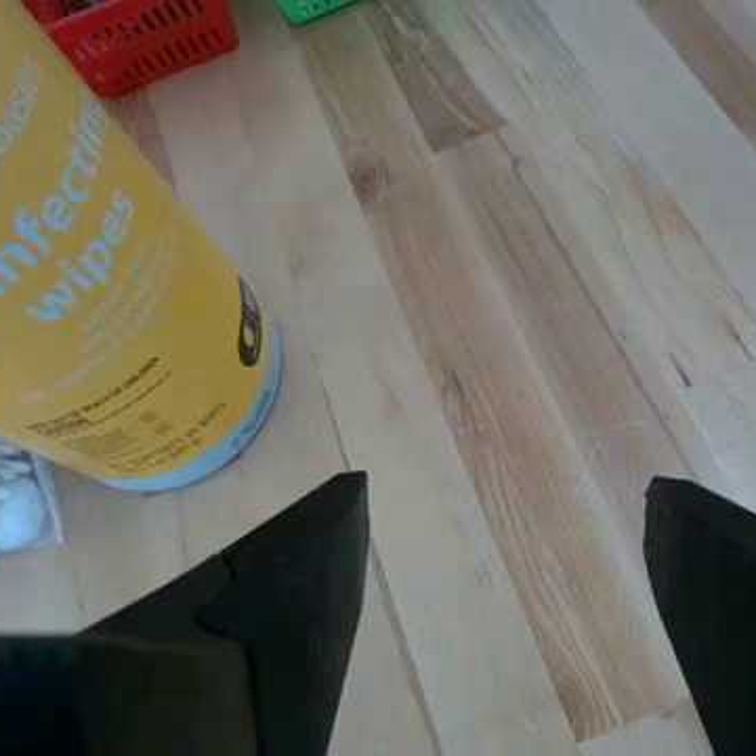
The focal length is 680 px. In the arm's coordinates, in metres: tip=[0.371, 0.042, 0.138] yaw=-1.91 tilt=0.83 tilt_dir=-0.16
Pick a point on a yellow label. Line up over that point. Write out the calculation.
Yellow label: at (5, 276)
Spot straight below the gripper: (553, 617)
Gap right in the picture ≈ -0.124 m
Gap up in the picture ≈ 0.066 m
Picture right, in the arm's axes = (cos(yaw), sin(yaw)) = (cos(-1.91), sin(-1.91)) = (-0.333, -0.943)
Picture up, in the arm's axes = (-sin(yaw), cos(yaw)) = (0.943, -0.333)
Move = gap right × picture right + gap up × picture up = -0.124 × (-0.333, -0.943) + 0.066 × (0.943, -0.333) = (0.104, 0.095) m
Goal = tip + move = (0.371, 0.042) + (0.104, 0.095) = (0.475, 0.137) m
Distance to move = √(0.104² + 0.095²) = 0.141 m
Lined up to begin with (within 0.02 m)? 0.141 ≥ 0.02, so no
